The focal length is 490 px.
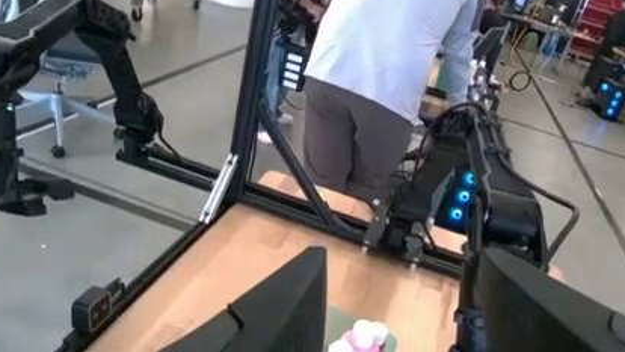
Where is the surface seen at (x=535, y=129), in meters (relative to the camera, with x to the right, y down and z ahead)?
(2.326, -0.491, 4.909)

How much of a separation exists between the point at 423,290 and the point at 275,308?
2.996ft

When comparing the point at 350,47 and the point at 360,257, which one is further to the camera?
the point at 350,47

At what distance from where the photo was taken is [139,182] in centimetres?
260.4

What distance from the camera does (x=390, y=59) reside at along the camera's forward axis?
5.310ft

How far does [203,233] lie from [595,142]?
204.74 inches

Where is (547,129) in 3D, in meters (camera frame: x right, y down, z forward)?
(2.495, -0.500, 4.981)

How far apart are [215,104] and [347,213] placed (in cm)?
270.2

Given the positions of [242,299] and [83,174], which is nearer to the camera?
[242,299]

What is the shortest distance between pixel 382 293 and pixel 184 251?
36.8 cm

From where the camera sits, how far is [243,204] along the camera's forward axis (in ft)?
3.53

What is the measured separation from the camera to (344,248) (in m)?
1.01

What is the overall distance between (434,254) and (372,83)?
0.77 meters

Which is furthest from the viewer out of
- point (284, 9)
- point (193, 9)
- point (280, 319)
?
point (193, 9)

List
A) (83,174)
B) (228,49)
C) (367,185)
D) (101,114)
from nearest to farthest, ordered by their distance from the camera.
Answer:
(367,185) < (83,174) < (101,114) < (228,49)

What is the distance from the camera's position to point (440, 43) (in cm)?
164.4

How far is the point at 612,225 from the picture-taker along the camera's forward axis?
10.929ft

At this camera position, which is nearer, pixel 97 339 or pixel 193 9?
pixel 97 339

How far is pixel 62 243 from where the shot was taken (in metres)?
2.08

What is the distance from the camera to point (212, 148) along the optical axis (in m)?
3.05

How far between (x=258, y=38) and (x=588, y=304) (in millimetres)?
902

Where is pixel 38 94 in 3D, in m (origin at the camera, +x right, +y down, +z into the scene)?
(-1.499, -0.448, 2.864)

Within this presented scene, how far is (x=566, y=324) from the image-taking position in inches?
2.64
